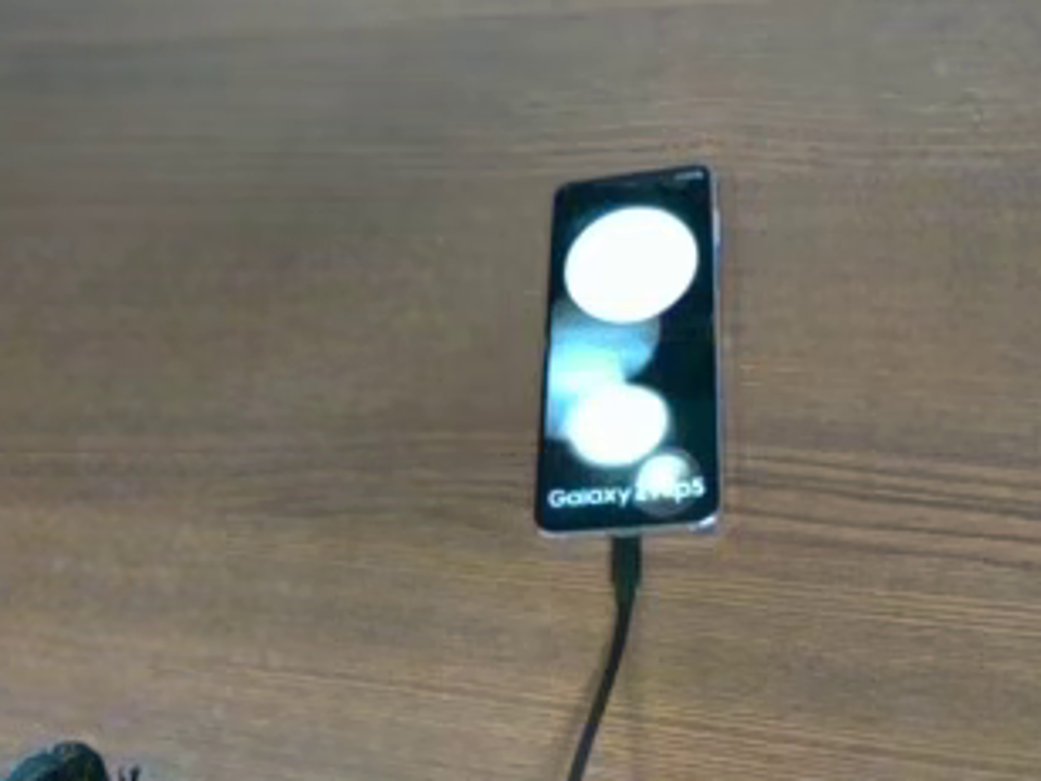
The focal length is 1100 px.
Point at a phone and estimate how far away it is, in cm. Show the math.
Pixel: (633, 255)
Endpoints: (545, 349), (718, 349)
Span in pixels = 718 - 545 = 173 px
Physical span ≈ 7.1 cm
Distance from the camera = focal length * physical span / span in pixels = 1100 * 7.1 / 173 = 45.1 cm
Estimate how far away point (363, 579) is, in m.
0.426
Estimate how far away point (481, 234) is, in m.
0.496
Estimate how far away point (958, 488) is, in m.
0.392
